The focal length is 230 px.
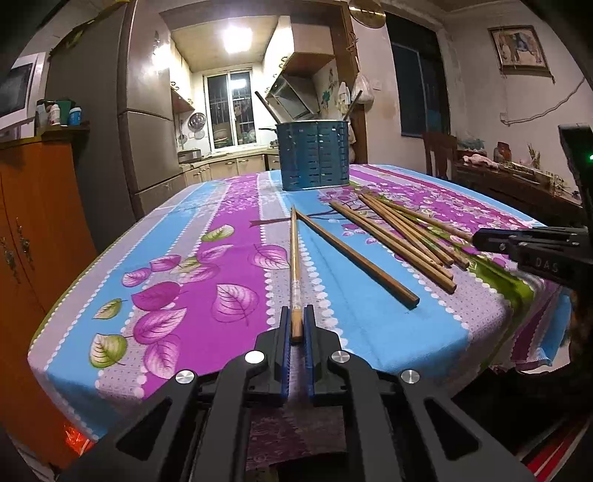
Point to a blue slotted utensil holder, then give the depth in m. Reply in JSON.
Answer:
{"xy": [314, 156], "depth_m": 0.425}

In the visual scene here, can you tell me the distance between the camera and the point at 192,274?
0.20 m

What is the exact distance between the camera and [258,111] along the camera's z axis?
124.05 inches

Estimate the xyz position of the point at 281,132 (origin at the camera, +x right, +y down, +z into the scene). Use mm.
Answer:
(-29, -238, 407)

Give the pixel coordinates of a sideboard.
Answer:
(519, 185)

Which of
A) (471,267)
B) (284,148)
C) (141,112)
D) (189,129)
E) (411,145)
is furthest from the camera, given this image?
(189,129)

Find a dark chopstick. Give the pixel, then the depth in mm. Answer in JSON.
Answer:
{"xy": [356, 256], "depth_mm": 192}

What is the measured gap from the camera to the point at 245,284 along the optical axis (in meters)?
0.18

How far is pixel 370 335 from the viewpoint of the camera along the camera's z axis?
120 mm

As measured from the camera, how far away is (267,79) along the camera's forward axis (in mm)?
2445

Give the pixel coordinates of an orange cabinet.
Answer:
(33, 230)

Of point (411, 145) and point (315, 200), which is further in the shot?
point (411, 145)

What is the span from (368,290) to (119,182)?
979 mm

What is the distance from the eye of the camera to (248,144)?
3382 millimetres

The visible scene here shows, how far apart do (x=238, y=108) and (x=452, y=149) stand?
3.14m

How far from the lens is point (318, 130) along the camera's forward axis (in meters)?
0.40

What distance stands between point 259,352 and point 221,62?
3.85m

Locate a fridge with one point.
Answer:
[111,122]

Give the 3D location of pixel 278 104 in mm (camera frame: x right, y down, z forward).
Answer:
(-262, -2216, 2894)

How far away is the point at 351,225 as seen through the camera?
267 millimetres

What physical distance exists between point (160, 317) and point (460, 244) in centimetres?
29.3

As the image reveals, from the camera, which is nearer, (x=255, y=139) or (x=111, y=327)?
(x=111, y=327)
